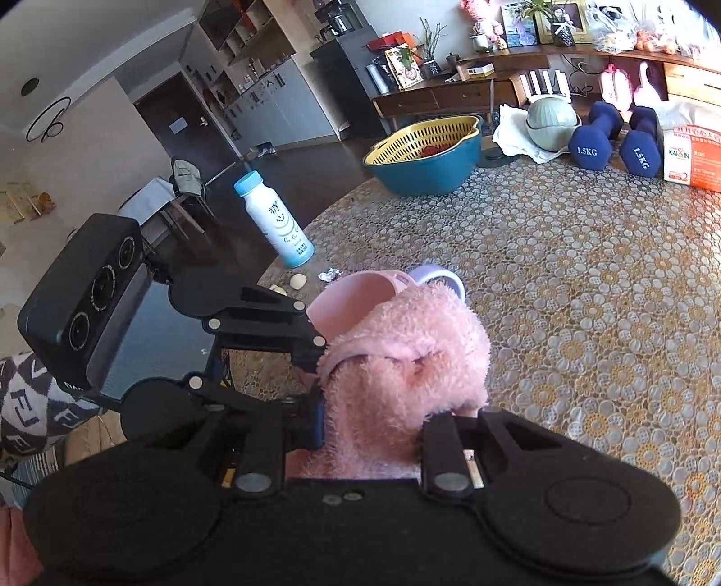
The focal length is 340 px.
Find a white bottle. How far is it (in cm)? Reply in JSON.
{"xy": [266, 208], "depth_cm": 44.3}
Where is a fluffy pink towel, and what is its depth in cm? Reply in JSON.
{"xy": [417, 359], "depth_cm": 9.9}
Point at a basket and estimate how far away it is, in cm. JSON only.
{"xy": [399, 163], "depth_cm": 41.6}
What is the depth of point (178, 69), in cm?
354.9
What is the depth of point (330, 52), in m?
2.02
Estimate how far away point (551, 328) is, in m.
0.24
